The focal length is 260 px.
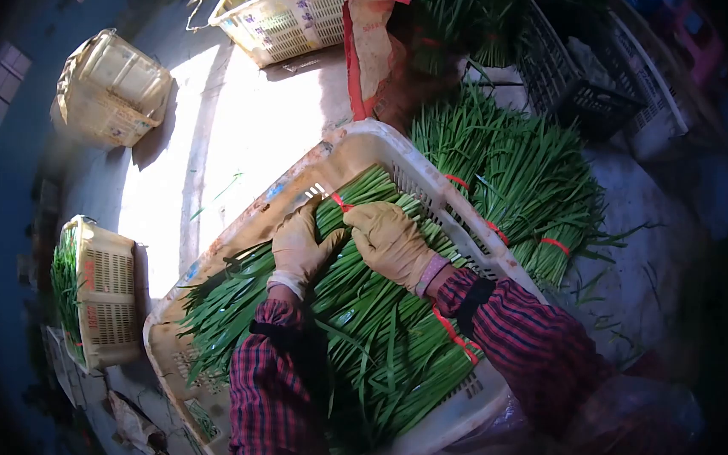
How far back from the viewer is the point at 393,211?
378 millimetres

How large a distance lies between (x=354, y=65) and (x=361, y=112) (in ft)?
0.449

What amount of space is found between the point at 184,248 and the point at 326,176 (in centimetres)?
77.9

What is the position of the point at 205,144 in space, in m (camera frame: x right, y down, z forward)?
(-0.668, -0.345, 0.916)

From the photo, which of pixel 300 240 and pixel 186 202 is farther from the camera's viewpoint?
pixel 186 202

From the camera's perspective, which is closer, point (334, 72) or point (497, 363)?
point (497, 363)

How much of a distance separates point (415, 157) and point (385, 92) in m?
0.511

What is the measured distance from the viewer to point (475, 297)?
0.949 feet

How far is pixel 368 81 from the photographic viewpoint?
1.909 feet

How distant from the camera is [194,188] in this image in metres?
0.884

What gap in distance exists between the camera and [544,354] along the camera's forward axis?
0.201 m

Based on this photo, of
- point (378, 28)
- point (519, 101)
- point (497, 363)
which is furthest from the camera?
point (519, 101)

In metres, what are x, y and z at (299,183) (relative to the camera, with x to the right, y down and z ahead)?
(-0.100, -0.068, 0.396)

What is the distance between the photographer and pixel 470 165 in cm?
55.2

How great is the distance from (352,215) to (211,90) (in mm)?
1157

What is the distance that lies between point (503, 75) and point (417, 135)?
0.463 metres

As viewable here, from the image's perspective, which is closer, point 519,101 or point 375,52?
point 375,52

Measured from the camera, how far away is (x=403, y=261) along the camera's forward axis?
34.6 centimetres

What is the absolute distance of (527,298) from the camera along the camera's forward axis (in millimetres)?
264

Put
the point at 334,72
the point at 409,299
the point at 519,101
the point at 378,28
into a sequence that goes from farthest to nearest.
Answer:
the point at 334,72 > the point at 519,101 > the point at 378,28 > the point at 409,299

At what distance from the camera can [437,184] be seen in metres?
0.341

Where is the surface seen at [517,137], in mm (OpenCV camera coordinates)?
(391, -225, 552)

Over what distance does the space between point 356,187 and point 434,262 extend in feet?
0.612
